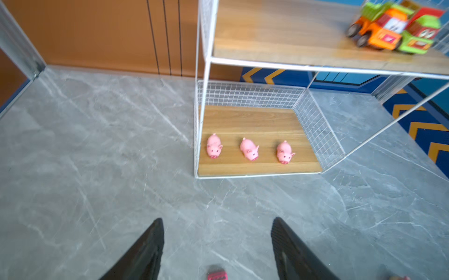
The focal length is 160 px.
**Question:** sideways move needed to align with the orange truck at column 381, row 24 (centimeters)?
**Answer:** That's 16.3 centimetres to the right.

**Question:** What's the camera's distance to the orange truck at column 381, row 24 (centimeters)?
**Answer:** 15.6 centimetres, roughly.

**Question:** wrist cam: the orange truck at column 381, row 24 above or below the jaws' center line, how far
Report lengths in centimeters.
**Answer:** Looks like 11.1 centimetres up.

